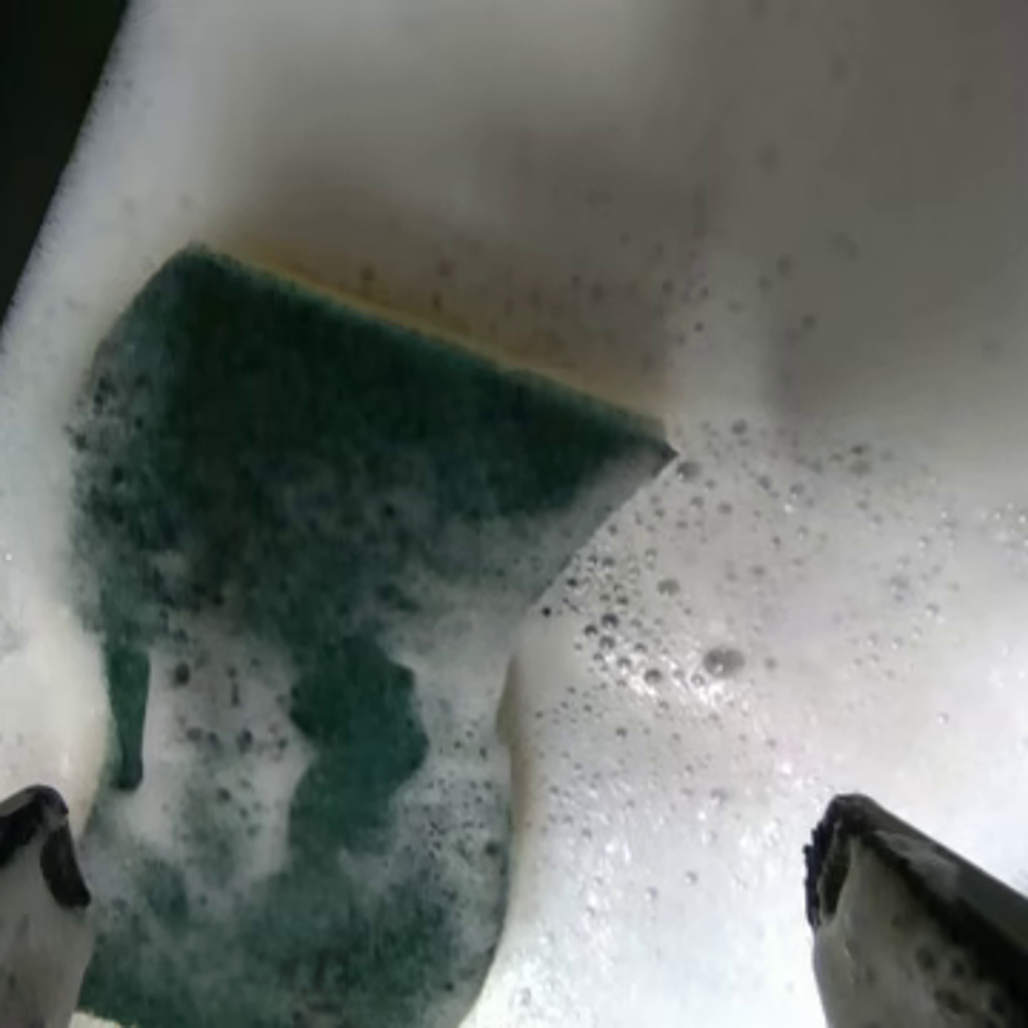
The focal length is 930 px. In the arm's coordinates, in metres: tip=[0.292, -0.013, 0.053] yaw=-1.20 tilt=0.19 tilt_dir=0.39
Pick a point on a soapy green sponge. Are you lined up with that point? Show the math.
Soapy green sponge: pixel (321, 658)
Where the gripper would land: (435, 713)
Offset right in the picture ~ -0.014 m
Offset up in the picture ~ 0.009 m
Picture right, in the arm's axes = (cos(yaw), sin(yaw)) = (cos(-1.20), sin(-1.20)) = (0.362, -0.932)
Picture up, in the arm's axes = (-sin(yaw), cos(yaw)) = (0.932, 0.362)
Move = offset right * picture right + offset up * picture up = -0.014 * (0.362, -0.932) + 0.009 * (0.932, 0.362) = (0.003, 0.016) m
Goal = tip + move = (0.292, -0.013) + (0.003, 0.016) = (0.295, 0.003) m
Length of the move = sqrt(0.003**2 + 0.016**2) = 0.016 m
Lined up (within 0.02 m)? 0.016 < 0.02, so yes
